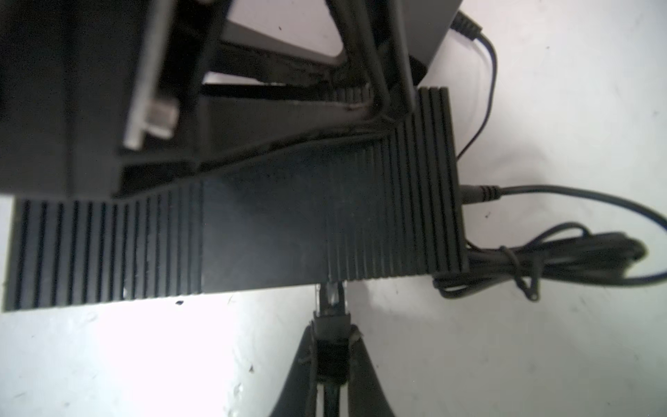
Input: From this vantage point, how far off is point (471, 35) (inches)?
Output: 4.6 inches
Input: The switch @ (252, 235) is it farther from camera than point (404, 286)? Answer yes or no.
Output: no
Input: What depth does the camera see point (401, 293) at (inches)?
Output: 3.9 inches
